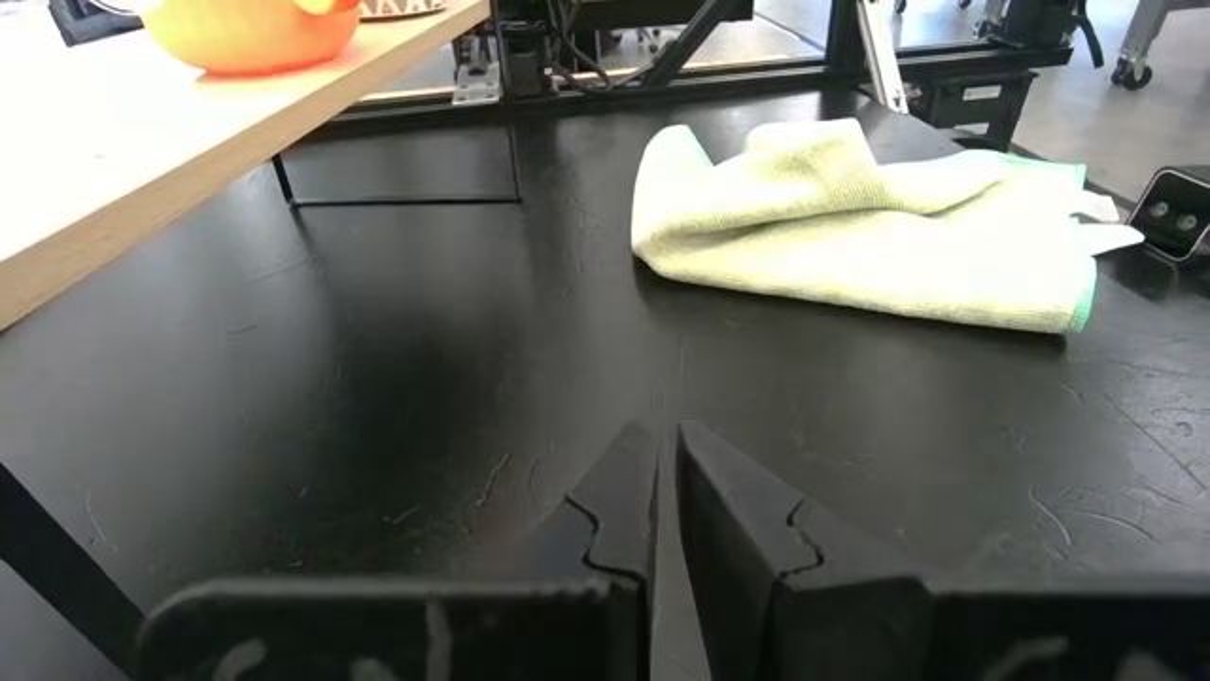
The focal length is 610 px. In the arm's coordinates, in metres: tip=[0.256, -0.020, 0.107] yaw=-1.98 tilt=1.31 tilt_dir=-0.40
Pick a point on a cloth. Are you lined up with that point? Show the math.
Cloth: at (948, 239)
Where the gripper would land if it went straight down: below the picture
Gap right in the picture ≈ 0.180 m
Gap up in the picture ≈ 0.239 m
Picture right, in the arm's axes = (cos(yaw), sin(yaw)) = (cos(-1.98), sin(-1.98)) = (-0.398, -0.917)
Picture up, in the arm's axes = (-sin(yaw), cos(yaw)) = (0.917, -0.398)
Move = gap right × picture right + gap up × picture up = 0.180 × (-0.398, -0.917) + 0.239 × (0.917, -0.398) = (0.148, -0.260) m
Goal = tip + move = (0.256, -0.020) + (0.148, -0.260) = (0.404, -0.280) m
Length of the move = √(0.148² + (-0.260)²) = 0.299 m
Lined up (within 0.02 m)? 0.299 ≥ 0.02, so no
